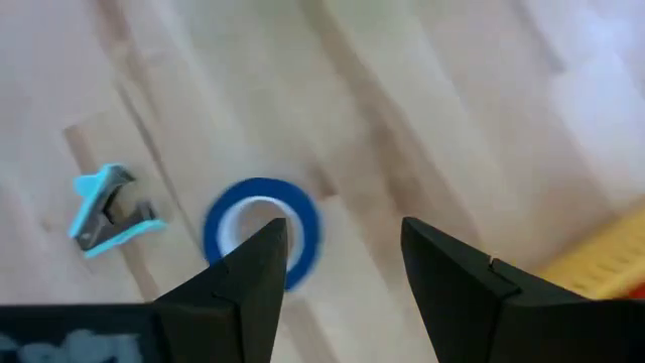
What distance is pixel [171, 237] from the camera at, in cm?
19.2 cm
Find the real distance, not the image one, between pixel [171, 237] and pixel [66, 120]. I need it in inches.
3.8 in
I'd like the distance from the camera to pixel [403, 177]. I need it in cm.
18.6 cm
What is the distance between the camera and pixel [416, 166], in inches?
7.3 in
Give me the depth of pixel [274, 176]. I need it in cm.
18.9 cm
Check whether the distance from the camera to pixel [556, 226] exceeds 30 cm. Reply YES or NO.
NO
